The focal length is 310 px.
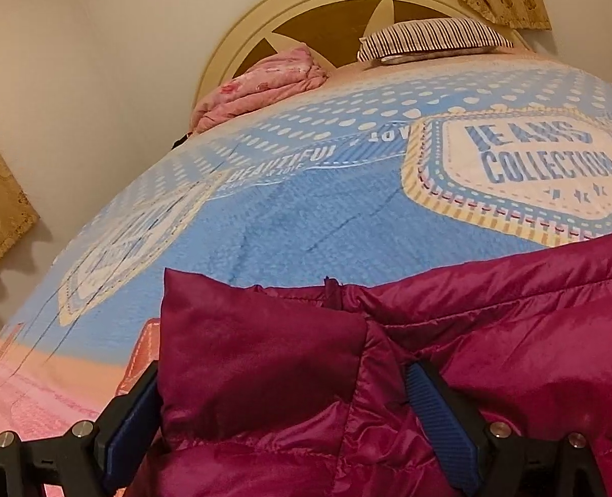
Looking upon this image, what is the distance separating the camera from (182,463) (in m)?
0.071

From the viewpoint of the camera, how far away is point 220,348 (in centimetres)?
8.3

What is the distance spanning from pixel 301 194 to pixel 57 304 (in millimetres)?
405

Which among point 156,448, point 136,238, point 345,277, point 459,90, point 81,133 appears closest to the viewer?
point 156,448

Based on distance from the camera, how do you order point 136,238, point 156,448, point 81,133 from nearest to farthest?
1. point 156,448
2. point 136,238
3. point 81,133

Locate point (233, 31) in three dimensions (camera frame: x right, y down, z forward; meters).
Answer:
(-0.356, -1.149, 1.312)

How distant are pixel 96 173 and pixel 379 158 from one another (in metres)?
1.820

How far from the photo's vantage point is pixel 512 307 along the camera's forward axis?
89 mm

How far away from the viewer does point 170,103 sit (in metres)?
1.646

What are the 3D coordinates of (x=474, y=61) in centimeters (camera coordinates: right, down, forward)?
(52.9, -59.6, 74.7)

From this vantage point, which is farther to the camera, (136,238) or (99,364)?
(136,238)

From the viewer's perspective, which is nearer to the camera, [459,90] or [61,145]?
[459,90]

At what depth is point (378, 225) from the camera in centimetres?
23.4

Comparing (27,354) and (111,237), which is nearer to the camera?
(27,354)

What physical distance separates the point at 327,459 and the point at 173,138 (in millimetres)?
2055

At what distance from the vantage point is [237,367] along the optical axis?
8.2cm

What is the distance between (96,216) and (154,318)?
0.750 m

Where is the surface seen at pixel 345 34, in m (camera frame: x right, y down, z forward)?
(0.205, -1.037, 1.243)

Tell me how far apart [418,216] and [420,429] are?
175 millimetres

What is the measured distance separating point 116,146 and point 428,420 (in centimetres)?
216.3

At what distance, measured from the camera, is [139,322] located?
239 millimetres

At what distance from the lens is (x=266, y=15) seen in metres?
1.239

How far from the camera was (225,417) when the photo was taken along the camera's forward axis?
0.080 meters
